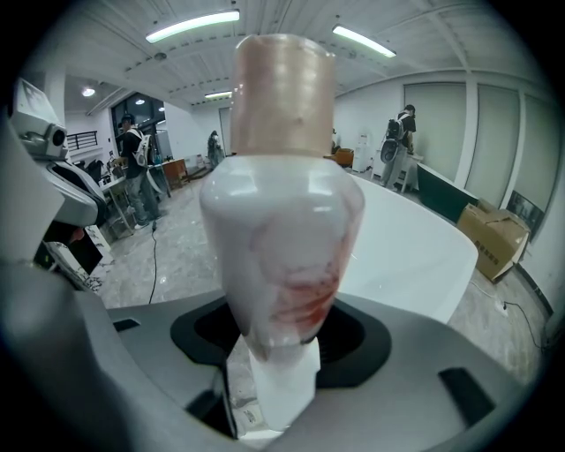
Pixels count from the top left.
[request] Which is further into the scene, the surface at (182, 178) or the surface at (402, 172)?
[reply] the surface at (182, 178)
[request] I need to know: is the surface at (193, 207) nearer the camera than the surface at (212, 151) is?
[reply] yes
[request] What's the camera depth reading for the surface at (209, 281) (m)?
[reply] roughly 0.88 metres
